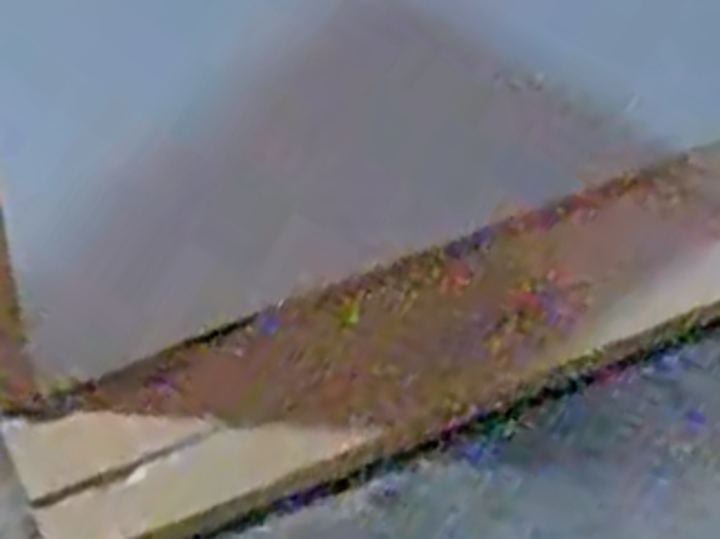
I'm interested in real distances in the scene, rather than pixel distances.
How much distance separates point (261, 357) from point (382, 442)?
0.058m

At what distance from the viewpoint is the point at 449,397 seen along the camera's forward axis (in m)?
0.589

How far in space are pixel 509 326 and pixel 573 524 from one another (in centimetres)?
8.2

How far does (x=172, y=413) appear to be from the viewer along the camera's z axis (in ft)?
1.879

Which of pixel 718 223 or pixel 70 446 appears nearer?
pixel 70 446

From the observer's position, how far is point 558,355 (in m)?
0.601

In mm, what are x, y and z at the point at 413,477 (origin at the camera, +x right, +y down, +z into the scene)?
(20, 78, 575)

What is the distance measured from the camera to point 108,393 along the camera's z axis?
578 mm

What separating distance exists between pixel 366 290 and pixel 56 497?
14.1cm

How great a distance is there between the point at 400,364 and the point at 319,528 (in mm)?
71

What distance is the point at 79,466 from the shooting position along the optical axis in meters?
0.568

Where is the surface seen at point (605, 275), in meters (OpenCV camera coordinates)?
(0.098, 0.002, 0.614)

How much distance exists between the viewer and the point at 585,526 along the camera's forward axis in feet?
1.860

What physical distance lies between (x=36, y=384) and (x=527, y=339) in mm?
191

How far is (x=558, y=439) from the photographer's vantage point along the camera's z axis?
58.7cm

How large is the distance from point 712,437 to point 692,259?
0.076 metres

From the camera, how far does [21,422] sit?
57.7 cm

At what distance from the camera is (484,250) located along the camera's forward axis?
2.004ft

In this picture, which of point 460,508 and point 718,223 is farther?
point 718,223

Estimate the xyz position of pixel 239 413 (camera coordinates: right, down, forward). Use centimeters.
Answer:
(-4.5, 5.4, 57.4)
